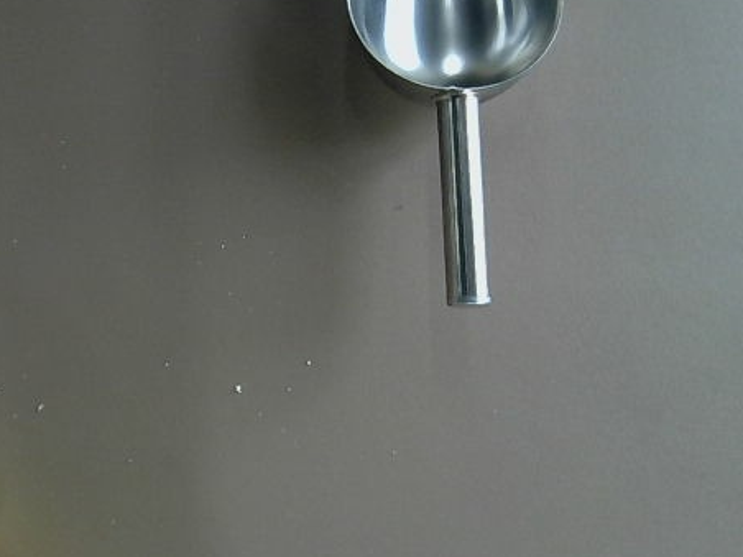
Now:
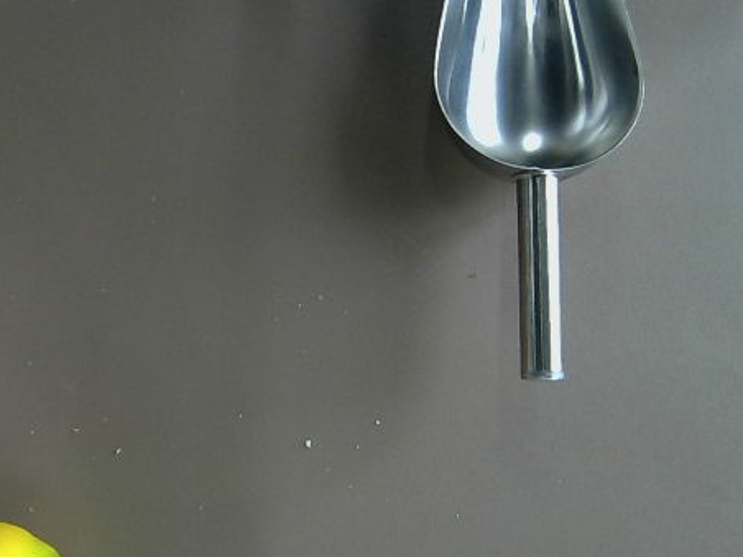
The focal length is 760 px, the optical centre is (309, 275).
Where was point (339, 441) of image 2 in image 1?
[270, 383]
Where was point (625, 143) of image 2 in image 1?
[545, 59]
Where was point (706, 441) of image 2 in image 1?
[638, 363]
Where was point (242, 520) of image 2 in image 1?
[174, 470]
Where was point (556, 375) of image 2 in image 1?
[482, 300]
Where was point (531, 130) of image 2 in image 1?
[451, 53]
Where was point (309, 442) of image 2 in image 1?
[240, 388]
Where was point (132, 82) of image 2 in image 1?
[33, 19]
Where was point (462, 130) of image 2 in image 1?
[379, 54]
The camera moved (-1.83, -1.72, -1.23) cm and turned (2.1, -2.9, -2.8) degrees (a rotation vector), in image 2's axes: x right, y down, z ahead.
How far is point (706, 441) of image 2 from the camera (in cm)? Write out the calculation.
Match in image 1: (638, 363)
Lens distortion: small
Without the rotation = (638, 363) rotated by (-2.1, 2.9, 2.8) degrees = (681, 411)
Disparity in y = 411 − 441 = -30 px
Pixels from centre = 411 − 275 = 136 px
Depth = (focal length × move down − pixels from centre × move ahead) ÷ disparity = (760 × (-1.72) − 136 × (-1.23)) ÷ (-30) = (-1307.2 − (-167.28)) ÷ (-30) = -1139.92 ÷ (-30) = 38.0 cm
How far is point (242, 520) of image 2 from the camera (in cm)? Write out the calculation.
Match in image 1: (174, 470)
Lens distortion: small
Without the rotation = (174, 470) rotated by (-2.1, 2.9, 2.8) degrees = (202, 492)
Disparity in x = 202 − 242 = -40 px
Pixels from centre = 202 − 309 = -107 px
Depth = (focal length × move right − pixels from centre × move ahead) ÷ disparity = (760 × (-1.83) − (-107) × (-1.23)) ÷ (-40) = (-1390.8 − 131.61) ÷ (-40) = -1522.41 ÷ (-40) = 38.1 cm
